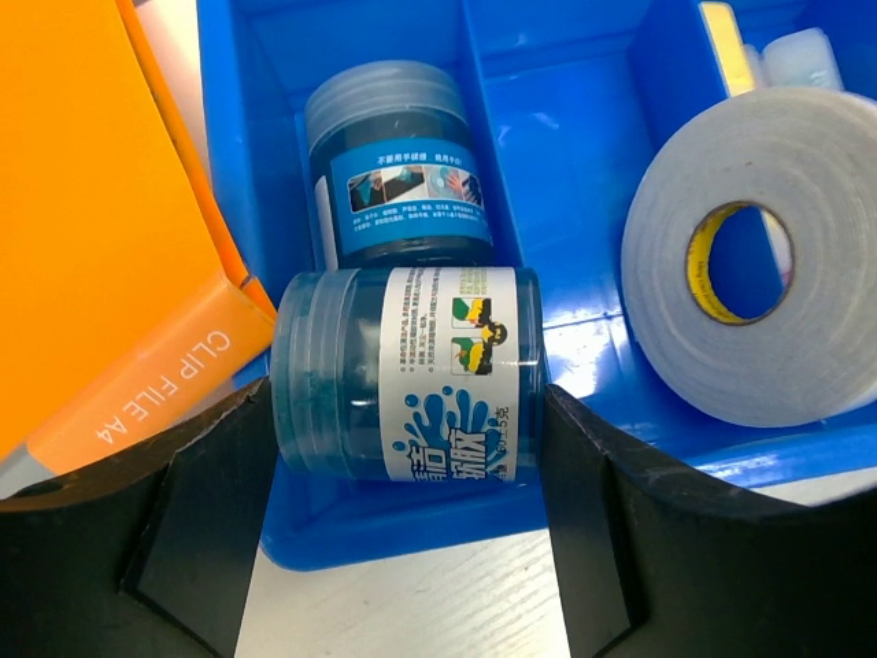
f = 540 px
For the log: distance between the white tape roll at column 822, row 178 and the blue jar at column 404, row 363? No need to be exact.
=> approx. 13 cm
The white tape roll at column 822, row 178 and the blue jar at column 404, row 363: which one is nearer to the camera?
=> the blue jar
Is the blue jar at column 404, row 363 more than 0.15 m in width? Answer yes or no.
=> no
